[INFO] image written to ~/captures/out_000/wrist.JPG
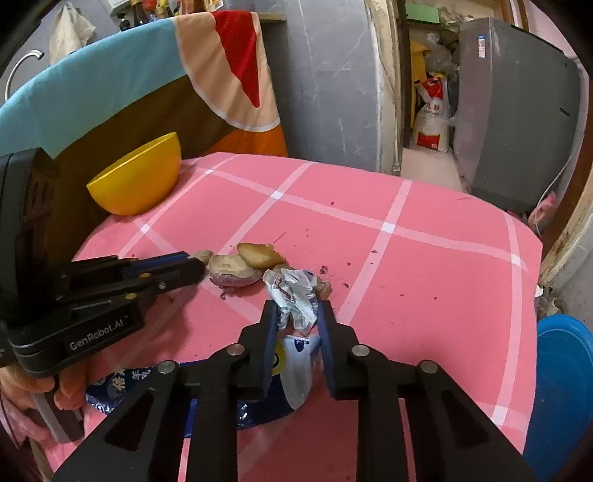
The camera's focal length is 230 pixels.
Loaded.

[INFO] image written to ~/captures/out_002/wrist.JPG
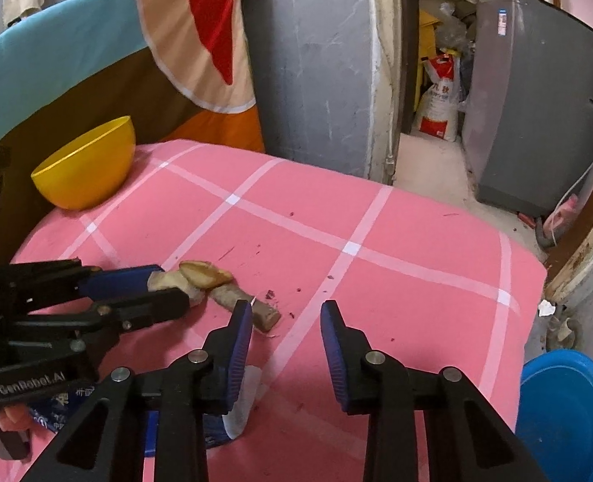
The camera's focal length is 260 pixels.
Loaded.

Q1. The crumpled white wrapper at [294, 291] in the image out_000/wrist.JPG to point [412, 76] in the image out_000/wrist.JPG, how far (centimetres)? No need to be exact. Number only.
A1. 145

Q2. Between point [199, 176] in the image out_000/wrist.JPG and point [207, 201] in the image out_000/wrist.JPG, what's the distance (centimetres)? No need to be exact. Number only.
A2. 6

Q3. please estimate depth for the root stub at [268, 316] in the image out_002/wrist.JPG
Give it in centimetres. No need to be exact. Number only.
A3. 14

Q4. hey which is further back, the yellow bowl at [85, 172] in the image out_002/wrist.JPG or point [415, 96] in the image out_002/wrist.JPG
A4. point [415, 96] in the image out_002/wrist.JPG

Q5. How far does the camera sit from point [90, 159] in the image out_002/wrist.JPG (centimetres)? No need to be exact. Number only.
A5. 18

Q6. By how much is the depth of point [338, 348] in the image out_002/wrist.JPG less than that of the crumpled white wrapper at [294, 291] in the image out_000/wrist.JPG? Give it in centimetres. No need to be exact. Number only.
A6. 4

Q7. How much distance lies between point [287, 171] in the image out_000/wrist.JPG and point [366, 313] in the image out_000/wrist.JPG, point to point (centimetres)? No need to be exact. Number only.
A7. 17

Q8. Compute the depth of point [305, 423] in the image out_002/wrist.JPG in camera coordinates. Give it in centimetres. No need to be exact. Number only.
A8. 10

